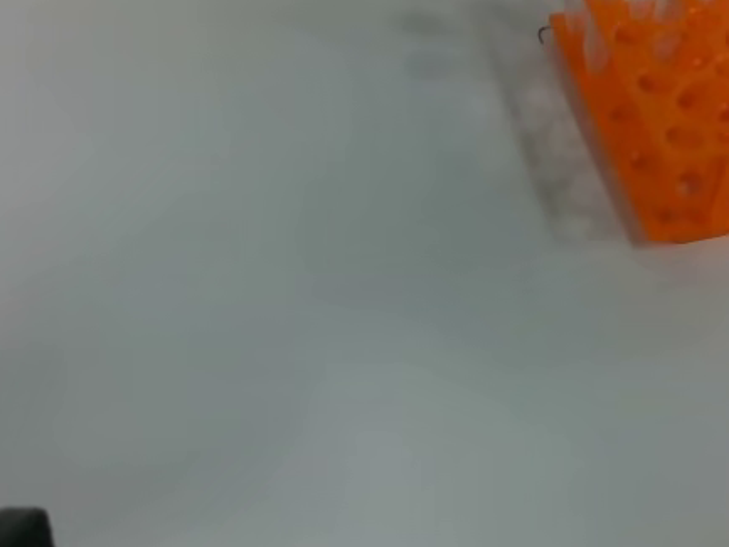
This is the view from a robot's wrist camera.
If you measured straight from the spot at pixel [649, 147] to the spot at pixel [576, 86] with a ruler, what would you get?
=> 3.3 in
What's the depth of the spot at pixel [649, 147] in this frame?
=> 19.1 in
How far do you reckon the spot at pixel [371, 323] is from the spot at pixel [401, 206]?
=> 2.9 in
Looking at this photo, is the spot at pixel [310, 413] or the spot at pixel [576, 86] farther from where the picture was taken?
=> the spot at pixel [576, 86]
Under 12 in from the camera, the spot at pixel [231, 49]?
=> no
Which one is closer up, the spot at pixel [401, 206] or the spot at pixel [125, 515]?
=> the spot at pixel [125, 515]
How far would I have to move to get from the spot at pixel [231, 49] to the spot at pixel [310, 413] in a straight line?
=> 9.9 in
